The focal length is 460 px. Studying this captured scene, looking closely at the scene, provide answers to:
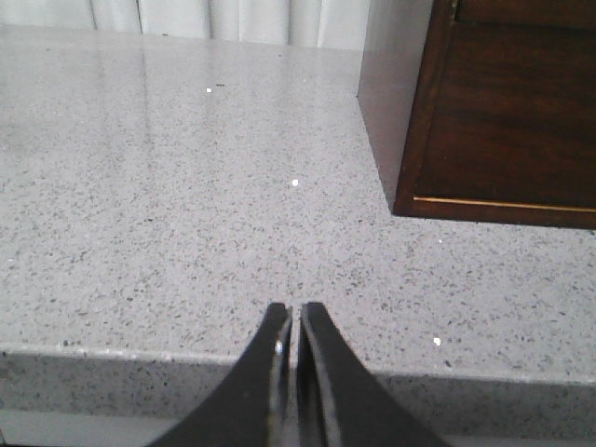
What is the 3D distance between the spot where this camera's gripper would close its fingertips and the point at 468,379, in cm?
10.9

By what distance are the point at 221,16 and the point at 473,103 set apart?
60.4cm

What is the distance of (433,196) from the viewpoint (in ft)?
0.949

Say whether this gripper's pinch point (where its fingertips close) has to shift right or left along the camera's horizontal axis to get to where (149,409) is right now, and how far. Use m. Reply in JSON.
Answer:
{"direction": "left", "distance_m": 0.065}

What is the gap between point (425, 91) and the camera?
254mm

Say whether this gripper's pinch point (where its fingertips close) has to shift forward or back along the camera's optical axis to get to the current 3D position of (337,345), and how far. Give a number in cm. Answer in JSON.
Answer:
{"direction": "back", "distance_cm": 2.5}

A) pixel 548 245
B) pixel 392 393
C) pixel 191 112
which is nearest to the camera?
pixel 392 393

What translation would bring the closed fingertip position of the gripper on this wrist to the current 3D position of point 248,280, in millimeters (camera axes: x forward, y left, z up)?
(119, 25, -6)

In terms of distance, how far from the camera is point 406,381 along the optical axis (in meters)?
0.192

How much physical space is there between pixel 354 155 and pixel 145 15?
553 millimetres

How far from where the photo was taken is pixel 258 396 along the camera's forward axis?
0.240 feet

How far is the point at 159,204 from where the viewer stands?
0.980 ft

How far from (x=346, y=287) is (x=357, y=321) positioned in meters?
0.024

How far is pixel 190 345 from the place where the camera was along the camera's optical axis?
198 millimetres

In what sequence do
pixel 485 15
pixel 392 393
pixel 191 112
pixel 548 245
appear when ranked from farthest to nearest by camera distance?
1. pixel 191 112
2. pixel 548 245
3. pixel 485 15
4. pixel 392 393

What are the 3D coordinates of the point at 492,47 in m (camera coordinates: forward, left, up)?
(0.241, -0.101, 0.082)

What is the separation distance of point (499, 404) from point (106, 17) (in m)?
0.808

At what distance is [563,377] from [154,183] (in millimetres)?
263

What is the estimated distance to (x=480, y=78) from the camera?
0.250 meters

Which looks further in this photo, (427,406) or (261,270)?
(261,270)

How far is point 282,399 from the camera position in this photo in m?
0.072

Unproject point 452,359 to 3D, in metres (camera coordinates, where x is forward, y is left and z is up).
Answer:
(0.197, -0.066, -0.066)

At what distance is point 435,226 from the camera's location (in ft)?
0.948

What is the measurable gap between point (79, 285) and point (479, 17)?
0.240m

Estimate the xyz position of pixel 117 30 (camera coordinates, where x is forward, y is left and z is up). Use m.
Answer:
(0.781, 0.304, 0.294)

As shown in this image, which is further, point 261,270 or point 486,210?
point 486,210

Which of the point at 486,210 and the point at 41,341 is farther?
the point at 486,210
